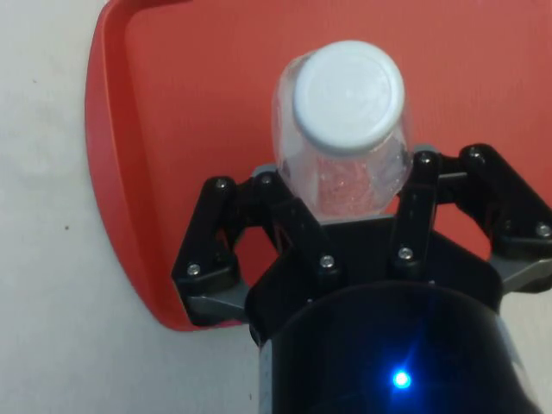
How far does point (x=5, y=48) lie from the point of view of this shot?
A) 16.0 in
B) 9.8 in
A
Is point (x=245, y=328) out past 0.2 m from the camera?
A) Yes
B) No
A
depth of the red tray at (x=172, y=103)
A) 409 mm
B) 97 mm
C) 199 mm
A
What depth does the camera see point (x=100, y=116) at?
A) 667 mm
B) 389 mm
B
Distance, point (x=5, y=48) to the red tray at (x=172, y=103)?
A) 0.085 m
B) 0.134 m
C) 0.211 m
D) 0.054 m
B
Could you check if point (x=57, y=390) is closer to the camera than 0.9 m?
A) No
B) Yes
B
